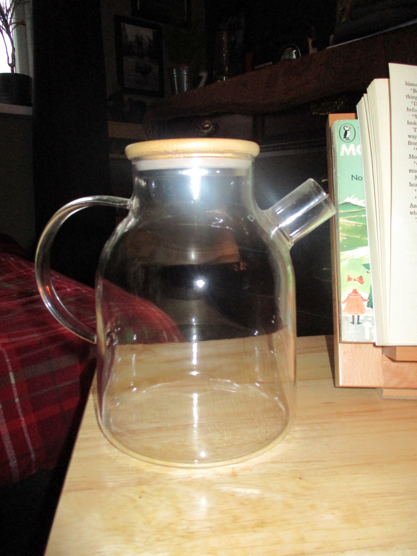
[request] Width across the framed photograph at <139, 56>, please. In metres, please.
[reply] 0.138 m or so.
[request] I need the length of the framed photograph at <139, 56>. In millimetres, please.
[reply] Roughly 232 mm at its longest.
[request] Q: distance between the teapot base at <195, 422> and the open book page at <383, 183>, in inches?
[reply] That's roughly 8.3 in.
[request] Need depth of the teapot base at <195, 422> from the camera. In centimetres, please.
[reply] I'd say 42.7 cm.
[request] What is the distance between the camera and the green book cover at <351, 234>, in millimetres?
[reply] That's 466 mm.
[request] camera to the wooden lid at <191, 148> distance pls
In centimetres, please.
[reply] Roughly 37.8 cm.
